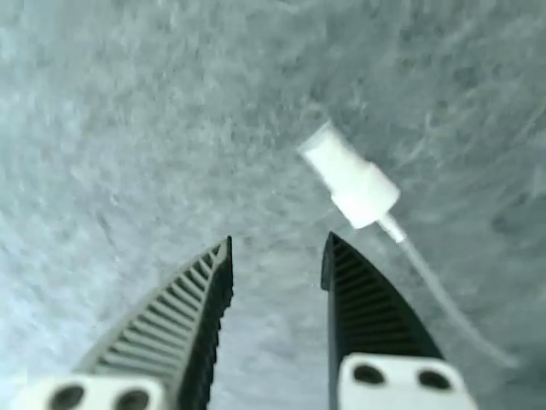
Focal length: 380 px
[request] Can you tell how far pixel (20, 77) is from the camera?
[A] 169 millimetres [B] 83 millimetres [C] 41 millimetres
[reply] [A]
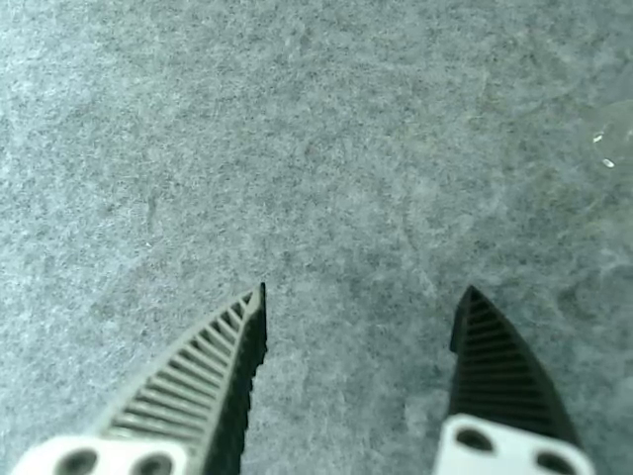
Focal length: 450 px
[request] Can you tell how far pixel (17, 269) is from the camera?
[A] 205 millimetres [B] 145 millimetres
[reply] [A]
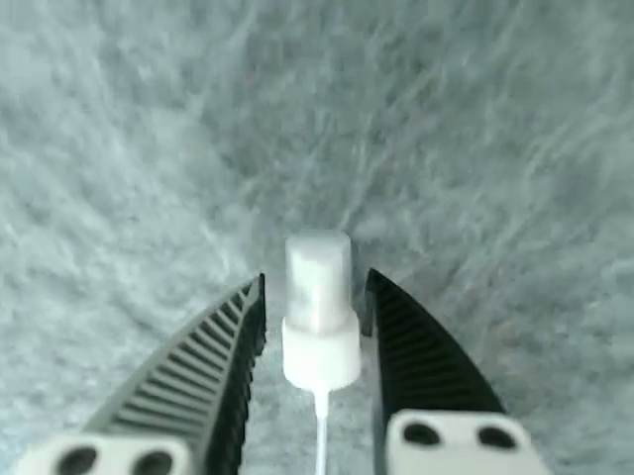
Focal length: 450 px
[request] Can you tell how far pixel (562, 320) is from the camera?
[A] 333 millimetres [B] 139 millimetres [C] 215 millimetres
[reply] [B]
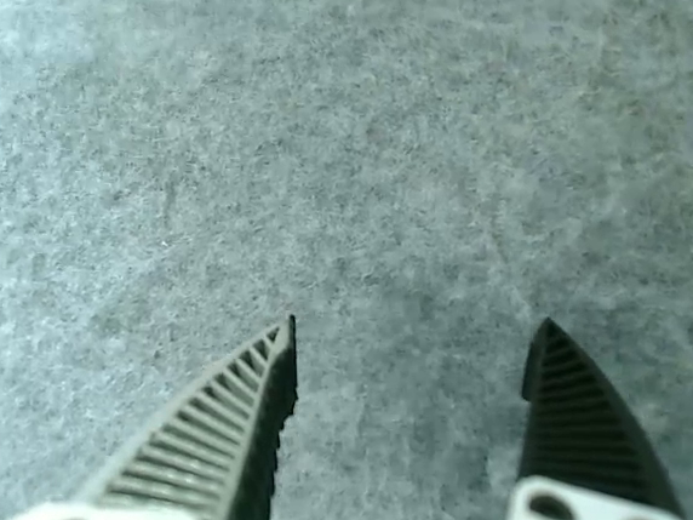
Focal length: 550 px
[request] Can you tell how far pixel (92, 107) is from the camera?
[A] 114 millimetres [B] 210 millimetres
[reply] [B]
